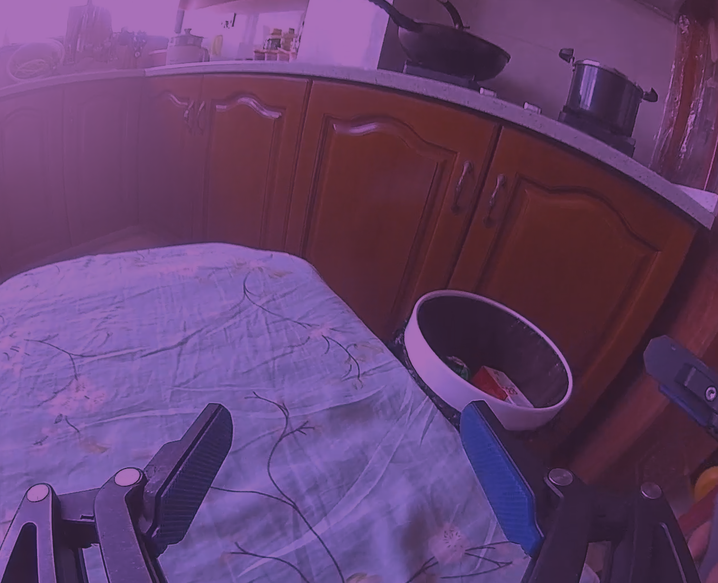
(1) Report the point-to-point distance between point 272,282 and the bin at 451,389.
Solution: Point 272,282 and the bin at 451,389 are 237 millimeters apart.
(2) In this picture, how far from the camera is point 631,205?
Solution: The distance from the camera to point 631,205 is 492 millimeters.
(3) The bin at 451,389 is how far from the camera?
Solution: Looking through the camera, the bin at 451,389 is about 289 millimeters away.
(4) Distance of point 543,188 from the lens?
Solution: The z-distance from the camera to point 543,188 is 583 millimeters.
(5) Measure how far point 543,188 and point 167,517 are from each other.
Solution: The vector from point 543,188 to point 167,517 has a length of 702 millimeters.
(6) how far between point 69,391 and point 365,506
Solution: Taking depth into account, point 69,391 and point 365,506 are 251 millimeters apart.
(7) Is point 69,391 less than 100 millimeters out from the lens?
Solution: No.
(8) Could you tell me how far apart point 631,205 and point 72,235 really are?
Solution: The actual distance between point 631,205 and point 72,235 is close to 1789 millimeters.
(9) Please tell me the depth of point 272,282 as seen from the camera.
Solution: From the viewpoint of this photo, point 272,282 is 407 millimeters away.
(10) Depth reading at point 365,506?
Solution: Point 365,506 appears at a camera distance of 200 millimeters.
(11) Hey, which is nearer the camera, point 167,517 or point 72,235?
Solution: Of point 167,517 and point 72,235, the lower depth value goes to point 167,517.
